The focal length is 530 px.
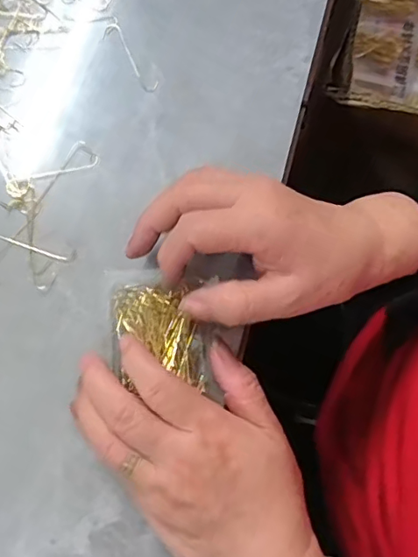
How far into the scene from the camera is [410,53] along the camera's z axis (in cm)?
66.3

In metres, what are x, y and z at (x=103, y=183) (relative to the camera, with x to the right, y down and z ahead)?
(-0.070, -0.065, 0.348)

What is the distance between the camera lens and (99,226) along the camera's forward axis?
1.128ft

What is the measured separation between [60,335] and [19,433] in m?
0.059

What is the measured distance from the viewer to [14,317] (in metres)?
0.332

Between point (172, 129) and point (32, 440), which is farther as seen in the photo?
point (172, 129)

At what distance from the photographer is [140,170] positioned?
35.2 cm

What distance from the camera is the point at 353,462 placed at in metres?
0.411

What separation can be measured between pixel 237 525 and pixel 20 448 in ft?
0.428

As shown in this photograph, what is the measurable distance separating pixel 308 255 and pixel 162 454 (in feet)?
0.411

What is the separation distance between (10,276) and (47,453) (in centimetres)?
10.9

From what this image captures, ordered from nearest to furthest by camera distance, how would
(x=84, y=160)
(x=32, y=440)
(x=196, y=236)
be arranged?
(x=196, y=236) < (x=32, y=440) < (x=84, y=160)

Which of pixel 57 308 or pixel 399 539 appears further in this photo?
pixel 57 308

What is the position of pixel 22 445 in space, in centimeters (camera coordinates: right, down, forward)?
(-10.9, 9.5, 31.8)

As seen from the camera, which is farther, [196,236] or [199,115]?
[199,115]

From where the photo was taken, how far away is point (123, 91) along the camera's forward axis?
0.363 metres

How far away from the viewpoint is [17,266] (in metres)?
0.338

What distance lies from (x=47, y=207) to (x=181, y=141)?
100mm

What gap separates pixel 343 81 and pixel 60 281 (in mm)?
299

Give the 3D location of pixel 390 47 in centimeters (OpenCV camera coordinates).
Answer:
(22.8, -29.3, 65.1)

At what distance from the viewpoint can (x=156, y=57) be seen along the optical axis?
370 millimetres

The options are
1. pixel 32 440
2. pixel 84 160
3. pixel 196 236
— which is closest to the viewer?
pixel 196 236

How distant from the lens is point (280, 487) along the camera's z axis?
0.290 m
